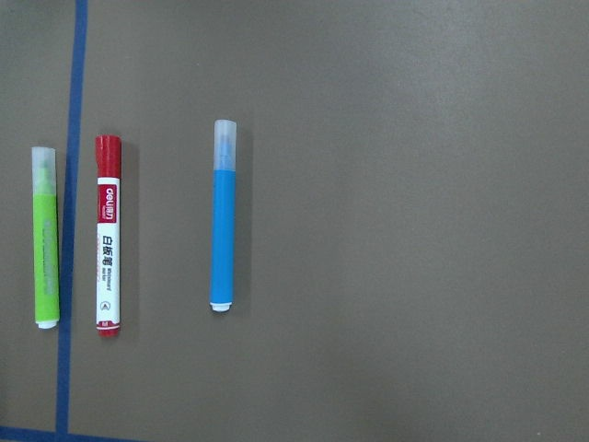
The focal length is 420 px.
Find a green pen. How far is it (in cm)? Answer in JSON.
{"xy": [43, 156], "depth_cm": 31.4}
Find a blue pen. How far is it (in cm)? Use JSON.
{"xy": [225, 129], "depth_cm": 29.9}
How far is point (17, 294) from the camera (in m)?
0.325
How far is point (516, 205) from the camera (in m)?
0.284
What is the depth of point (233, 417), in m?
0.300
